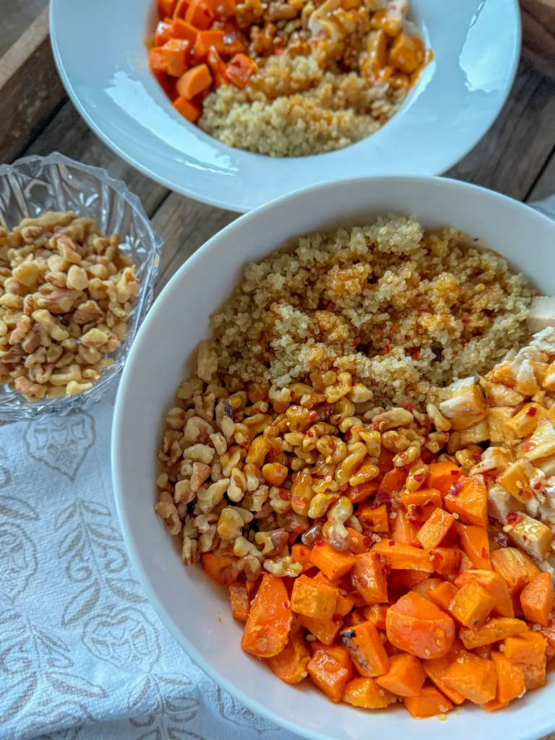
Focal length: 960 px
**Question:** Which object lies further away from the lens, the point at (1, 470) or the orange vegetable chunk at (268, 619)?
**Answer:** The more distant is the point at (1, 470).

**Question:** What's the depth of the cubed chicken piece at (464, 404) in this frame?
**Answer:** About 0.384 meters.

**Question:** What's the distance between the cooked quinoa at (372, 311) and the orange vegetable chunk at (268, 619)?
**Answer:** approx 0.130 meters

**Question:** Hey, which is nearer the camera, the point at (423, 501) or the point at (145, 110)?
**Answer:** Pretty sure it's the point at (423, 501).

**Question:** how far away is the cooked quinoa at (372, 311) from the camera in this shot
**Answer:** I'd say 0.396 meters.

**Question:** Quick one: depth of the point at (525, 282)?
**Answer:** Roughly 0.398 meters from the viewpoint.

**Question:** Measure how far the cubed chicken piece at (464, 404) and the point at (423, 501) are from each other.
**Answer:** My estimate is 0.042 meters.

